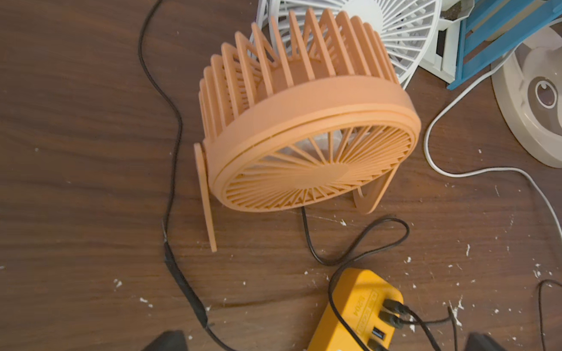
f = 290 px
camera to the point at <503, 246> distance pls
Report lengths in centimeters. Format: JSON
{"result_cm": 31.2}
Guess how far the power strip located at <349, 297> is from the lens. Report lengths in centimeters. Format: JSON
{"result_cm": 23.5}
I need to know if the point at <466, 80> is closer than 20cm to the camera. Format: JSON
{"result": false}
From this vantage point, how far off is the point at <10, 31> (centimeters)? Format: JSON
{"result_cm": 24.6}
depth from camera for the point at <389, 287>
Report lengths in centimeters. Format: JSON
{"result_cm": 24.0}
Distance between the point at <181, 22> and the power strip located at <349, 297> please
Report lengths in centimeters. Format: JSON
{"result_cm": 27.9}
